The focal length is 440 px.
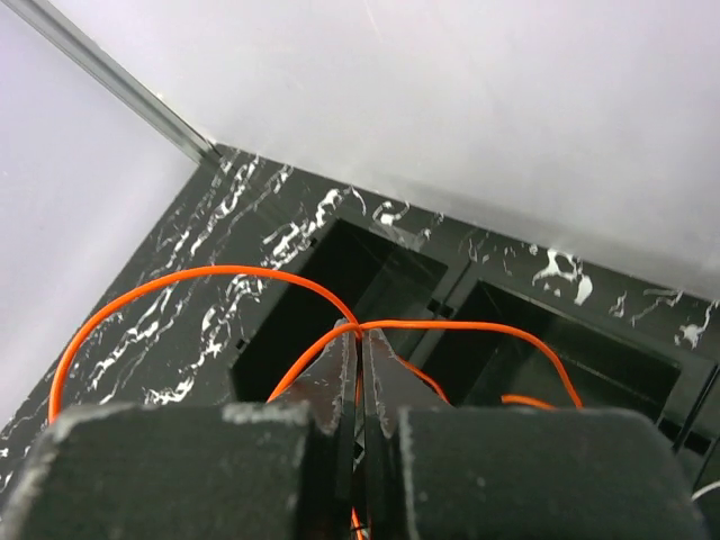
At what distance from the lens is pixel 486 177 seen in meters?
0.28

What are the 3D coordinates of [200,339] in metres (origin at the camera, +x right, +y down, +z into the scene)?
(-0.168, 0.066, 0.452)

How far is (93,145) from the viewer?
57.2cm

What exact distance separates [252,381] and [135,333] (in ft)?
0.88

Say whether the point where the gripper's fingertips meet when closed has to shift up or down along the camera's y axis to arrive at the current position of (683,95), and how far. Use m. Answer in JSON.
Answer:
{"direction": "up", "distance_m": 0.081}

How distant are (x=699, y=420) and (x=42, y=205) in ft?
2.24

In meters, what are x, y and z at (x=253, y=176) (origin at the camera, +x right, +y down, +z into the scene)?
(-0.136, -0.121, 0.541)

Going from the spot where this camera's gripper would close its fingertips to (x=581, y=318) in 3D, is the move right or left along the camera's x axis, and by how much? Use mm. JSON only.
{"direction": "right", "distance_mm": 106}

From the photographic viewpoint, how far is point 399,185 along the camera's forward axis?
0.37 meters

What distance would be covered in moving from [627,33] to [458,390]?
8.18 inches

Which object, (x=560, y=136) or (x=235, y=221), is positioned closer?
(x=560, y=136)

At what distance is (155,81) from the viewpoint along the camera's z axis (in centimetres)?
51.6

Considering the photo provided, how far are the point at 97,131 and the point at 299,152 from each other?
31.4 cm

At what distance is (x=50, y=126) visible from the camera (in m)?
0.53

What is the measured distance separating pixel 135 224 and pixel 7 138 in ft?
0.59

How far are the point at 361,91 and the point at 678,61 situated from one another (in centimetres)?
17.0

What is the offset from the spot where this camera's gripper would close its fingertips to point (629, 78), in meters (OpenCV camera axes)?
(0.097, -0.090, 0.007)

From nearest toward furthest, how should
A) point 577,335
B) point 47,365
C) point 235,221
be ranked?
point 577,335 → point 235,221 → point 47,365

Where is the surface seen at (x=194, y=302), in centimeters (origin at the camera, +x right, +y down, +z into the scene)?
(-18.8, 3.0, 48.5)

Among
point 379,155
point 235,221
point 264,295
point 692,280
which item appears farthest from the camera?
point 235,221

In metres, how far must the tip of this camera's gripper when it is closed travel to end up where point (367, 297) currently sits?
0.22

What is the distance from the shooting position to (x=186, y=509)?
3.0 cm

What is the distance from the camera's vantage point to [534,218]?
0.948 ft

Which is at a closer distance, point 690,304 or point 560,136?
point 560,136

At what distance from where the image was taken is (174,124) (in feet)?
2.02

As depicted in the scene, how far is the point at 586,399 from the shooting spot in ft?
0.85
